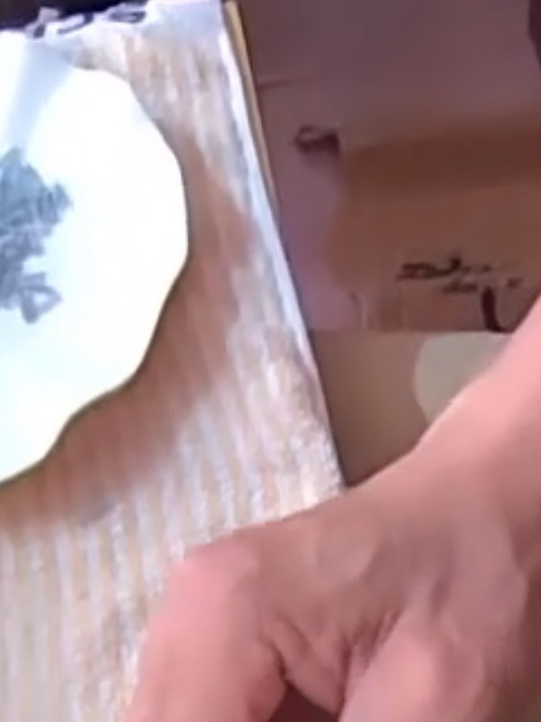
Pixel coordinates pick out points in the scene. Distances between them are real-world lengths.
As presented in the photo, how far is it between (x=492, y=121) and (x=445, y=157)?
5.7 cm

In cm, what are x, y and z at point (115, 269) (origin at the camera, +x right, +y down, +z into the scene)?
(-5.3, -3.1, 43.6)

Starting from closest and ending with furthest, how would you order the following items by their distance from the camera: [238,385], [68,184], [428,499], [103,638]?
1. [428,499]
2. [103,638]
3. [238,385]
4. [68,184]

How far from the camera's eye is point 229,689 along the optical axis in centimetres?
25.7

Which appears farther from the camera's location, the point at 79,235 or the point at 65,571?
the point at 79,235

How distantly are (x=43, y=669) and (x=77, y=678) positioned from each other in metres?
0.011

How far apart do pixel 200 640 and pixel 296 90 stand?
0.902 metres

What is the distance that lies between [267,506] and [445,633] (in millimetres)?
138

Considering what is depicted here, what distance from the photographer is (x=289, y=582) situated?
0.264 m

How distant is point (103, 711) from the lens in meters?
0.367

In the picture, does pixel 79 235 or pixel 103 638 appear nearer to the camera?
pixel 103 638

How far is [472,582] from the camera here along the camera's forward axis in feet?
0.882

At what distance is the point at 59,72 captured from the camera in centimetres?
47.0

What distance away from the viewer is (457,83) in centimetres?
117.2

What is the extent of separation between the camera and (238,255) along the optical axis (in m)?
0.439

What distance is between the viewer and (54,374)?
42.1cm

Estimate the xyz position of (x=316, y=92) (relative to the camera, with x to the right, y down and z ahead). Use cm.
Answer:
(3.9, -23.2, 111.9)

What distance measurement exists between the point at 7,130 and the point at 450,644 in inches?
11.25

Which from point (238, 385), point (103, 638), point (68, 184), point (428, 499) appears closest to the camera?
point (428, 499)

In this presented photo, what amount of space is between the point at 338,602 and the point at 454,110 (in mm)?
938

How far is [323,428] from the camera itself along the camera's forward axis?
405mm

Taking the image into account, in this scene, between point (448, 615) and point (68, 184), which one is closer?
point (448, 615)

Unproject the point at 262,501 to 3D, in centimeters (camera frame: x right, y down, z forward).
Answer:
(-0.3, 4.3, 39.7)
